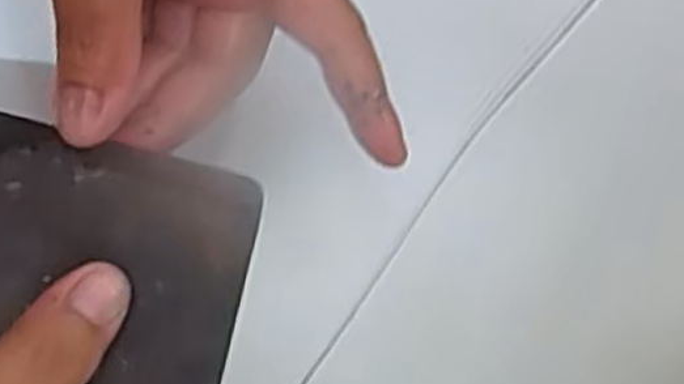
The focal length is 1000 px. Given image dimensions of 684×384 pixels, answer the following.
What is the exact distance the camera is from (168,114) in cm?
30.7

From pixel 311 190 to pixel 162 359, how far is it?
127 millimetres

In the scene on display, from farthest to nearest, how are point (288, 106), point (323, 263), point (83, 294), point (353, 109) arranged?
point (323, 263) > point (288, 106) > point (353, 109) > point (83, 294)

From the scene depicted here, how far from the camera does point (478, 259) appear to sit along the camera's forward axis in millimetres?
446

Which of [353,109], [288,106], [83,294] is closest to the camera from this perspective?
[83,294]

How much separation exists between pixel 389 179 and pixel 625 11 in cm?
12.1

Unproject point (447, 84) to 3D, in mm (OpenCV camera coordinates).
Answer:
(42, -43, 404)

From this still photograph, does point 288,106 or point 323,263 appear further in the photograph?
point 323,263

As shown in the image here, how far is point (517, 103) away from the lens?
16.51 inches

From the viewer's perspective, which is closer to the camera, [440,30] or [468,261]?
[440,30]

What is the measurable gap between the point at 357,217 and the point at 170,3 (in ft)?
0.423

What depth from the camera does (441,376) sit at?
1.518 ft

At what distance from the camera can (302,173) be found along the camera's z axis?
0.384 metres

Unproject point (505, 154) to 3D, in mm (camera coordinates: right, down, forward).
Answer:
(70, -16, 429)

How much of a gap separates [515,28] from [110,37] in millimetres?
187

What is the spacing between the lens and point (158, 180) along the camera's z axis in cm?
28.9

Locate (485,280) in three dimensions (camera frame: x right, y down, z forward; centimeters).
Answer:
(6.6, 4.0, 45.4)

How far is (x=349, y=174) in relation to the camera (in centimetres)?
39.6

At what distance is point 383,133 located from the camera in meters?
0.304

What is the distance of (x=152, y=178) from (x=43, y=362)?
0.062m

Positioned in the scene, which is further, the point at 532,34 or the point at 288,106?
the point at 532,34

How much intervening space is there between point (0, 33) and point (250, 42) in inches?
3.87

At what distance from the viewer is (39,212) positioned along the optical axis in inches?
11.41
